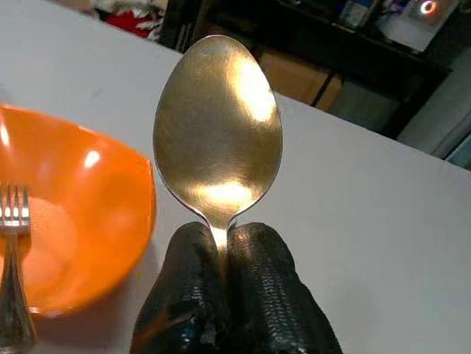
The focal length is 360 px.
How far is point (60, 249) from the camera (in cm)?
26.9
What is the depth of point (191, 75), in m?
0.118
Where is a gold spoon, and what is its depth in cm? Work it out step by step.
Pixel: (217, 130)
Endpoints: (154, 124), (272, 181)
Size in the image = √((272 - 154)² + (181 - 124)²) = 131 px
Actual size ≈ 4.3 cm
Distance from the camera = focal length × actual size / size in the image = 360 × 4.3 / 131 = 11.8 cm
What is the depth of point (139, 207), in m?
0.269
